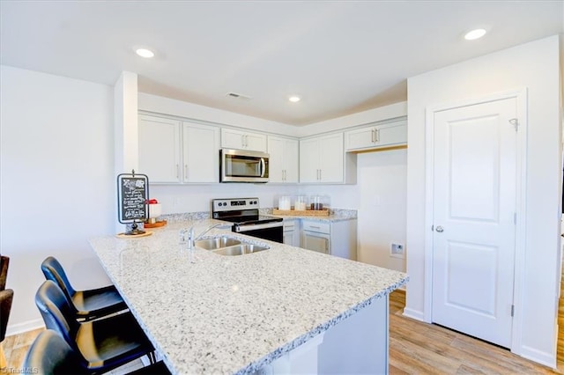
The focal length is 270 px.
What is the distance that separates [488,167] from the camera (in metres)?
2.20

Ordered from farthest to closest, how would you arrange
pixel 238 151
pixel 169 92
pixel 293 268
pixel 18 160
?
pixel 238 151
pixel 169 92
pixel 18 160
pixel 293 268

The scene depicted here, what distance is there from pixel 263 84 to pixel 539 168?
7.84 feet

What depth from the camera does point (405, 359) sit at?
204cm

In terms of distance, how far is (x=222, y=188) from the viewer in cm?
389

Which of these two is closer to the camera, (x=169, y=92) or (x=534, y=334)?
(x=534, y=334)

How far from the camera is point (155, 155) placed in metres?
3.01

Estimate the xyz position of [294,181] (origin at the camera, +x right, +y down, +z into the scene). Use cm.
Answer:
(21, -9, 443)

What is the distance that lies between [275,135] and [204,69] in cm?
187

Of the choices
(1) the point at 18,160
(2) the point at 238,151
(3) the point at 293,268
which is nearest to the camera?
(3) the point at 293,268

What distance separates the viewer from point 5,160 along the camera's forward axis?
2.35m

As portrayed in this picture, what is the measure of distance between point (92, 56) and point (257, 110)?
1931mm

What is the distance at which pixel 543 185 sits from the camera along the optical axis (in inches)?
76.9

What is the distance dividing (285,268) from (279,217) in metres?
2.35

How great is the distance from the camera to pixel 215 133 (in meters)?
3.51

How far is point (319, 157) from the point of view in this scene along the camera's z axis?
13.8 ft

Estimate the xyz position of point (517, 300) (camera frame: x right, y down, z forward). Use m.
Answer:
(1.79, 0.86, 2.06)

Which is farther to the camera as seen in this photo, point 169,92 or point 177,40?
point 169,92

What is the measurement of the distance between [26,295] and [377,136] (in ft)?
13.2

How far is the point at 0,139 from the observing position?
2328 millimetres

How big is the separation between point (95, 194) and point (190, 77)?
5.04ft

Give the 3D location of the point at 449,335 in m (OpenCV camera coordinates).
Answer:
(1.45, 1.28, 2.34)

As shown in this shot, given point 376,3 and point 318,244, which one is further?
point 318,244
